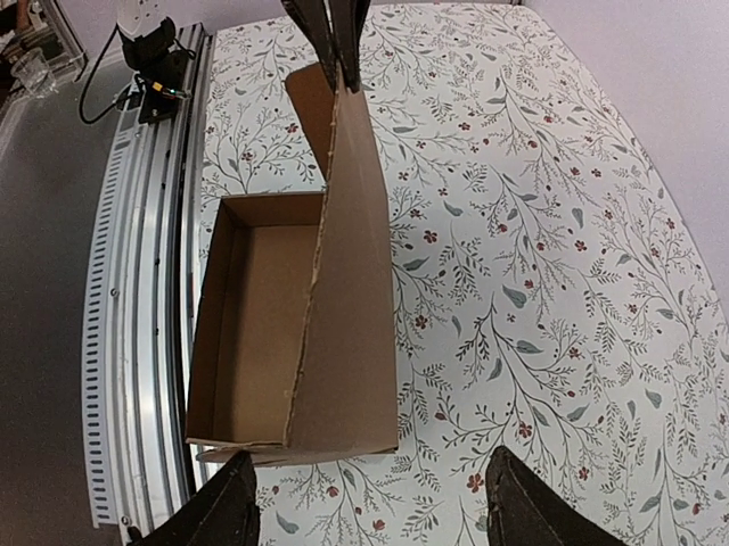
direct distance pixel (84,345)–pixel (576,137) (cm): 76
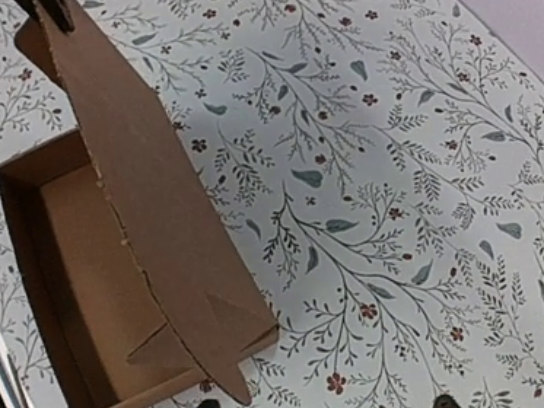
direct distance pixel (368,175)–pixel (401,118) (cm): 9
